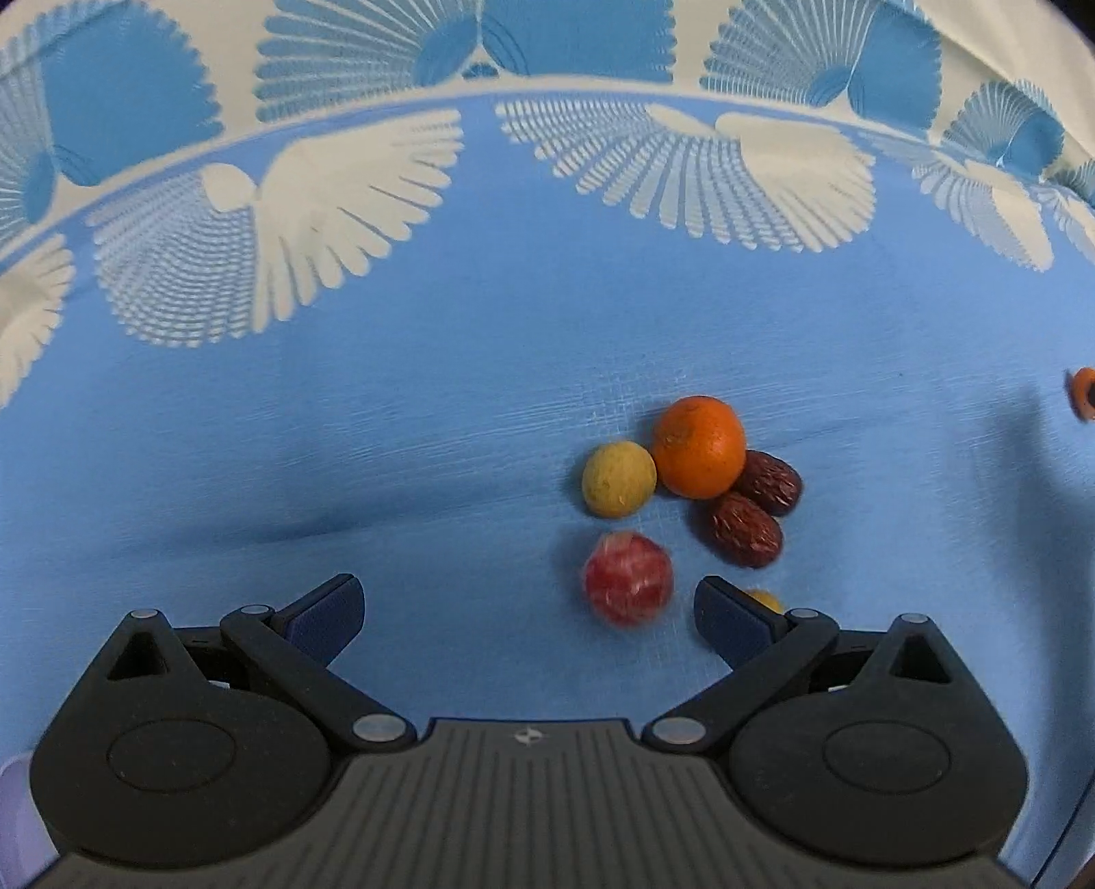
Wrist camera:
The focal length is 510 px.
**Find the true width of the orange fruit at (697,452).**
35 millimeters

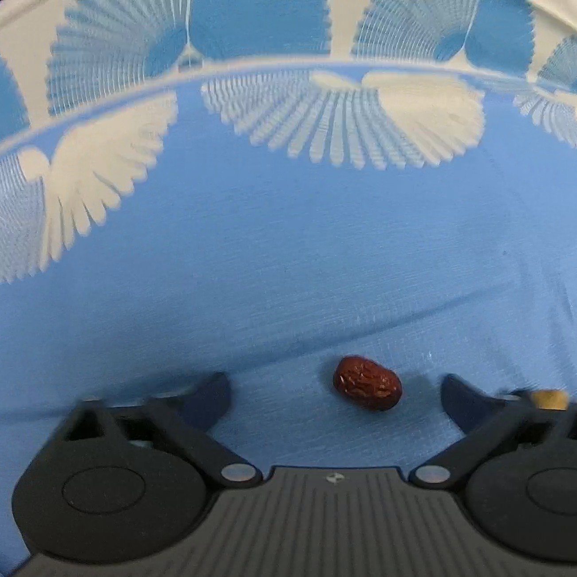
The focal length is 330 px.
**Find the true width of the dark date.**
21 millimeters

